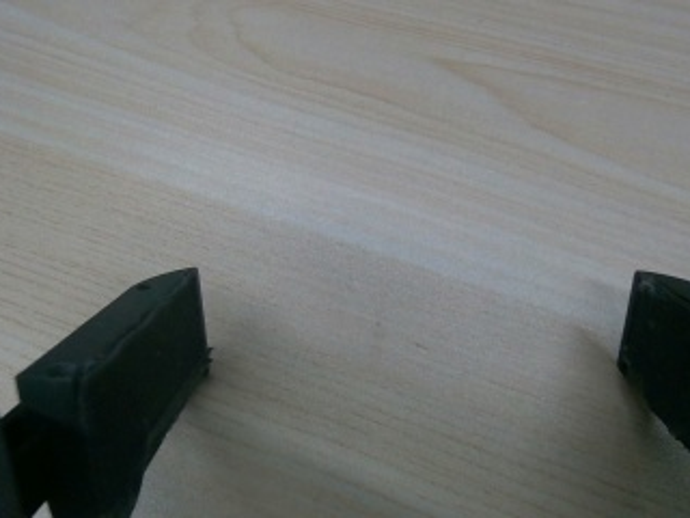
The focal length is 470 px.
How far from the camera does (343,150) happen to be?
12.8cm

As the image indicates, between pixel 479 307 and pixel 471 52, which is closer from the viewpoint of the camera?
pixel 479 307

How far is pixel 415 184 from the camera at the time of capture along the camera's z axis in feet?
0.40

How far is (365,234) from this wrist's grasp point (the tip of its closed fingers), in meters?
0.02

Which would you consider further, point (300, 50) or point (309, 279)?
point (300, 50)

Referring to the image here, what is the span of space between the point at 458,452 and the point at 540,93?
0.10m

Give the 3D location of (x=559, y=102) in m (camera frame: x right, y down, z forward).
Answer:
(0.063, -0.046, 0.132)

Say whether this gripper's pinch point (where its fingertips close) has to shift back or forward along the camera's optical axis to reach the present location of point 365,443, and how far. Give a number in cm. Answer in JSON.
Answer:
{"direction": "back", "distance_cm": 1.9}

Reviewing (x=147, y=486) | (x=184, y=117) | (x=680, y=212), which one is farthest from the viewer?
(x=184, y=117)

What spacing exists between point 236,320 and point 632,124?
0.12 metres

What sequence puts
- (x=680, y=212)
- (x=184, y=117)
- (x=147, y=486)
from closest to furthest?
(x=147, y=486), (x=680, y=212), (x=184, y=117)

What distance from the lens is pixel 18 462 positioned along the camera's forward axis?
2.20 inches

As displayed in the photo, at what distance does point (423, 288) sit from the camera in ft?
0.35

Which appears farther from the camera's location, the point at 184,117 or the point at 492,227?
the point at 184,117

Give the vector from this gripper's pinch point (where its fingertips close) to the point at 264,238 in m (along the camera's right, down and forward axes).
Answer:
(-0.035, -0.011, 0.004)

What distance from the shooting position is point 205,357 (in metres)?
0.10

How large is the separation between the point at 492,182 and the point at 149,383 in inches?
3.64

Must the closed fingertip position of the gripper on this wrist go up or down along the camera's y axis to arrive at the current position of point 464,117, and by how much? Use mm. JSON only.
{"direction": "up", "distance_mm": 47}

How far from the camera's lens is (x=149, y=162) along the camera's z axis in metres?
0.13

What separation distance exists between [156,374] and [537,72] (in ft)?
0.43

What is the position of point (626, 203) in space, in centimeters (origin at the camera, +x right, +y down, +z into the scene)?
(7.2, -1.4, 11.6)

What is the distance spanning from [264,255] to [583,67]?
0.11 meters

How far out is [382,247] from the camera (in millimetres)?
113

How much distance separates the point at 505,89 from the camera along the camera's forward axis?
0.14m

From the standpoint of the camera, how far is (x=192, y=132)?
13.3cm

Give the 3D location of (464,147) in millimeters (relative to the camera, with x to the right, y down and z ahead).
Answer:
(33, -30, 126)

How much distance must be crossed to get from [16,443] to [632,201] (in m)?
0.13
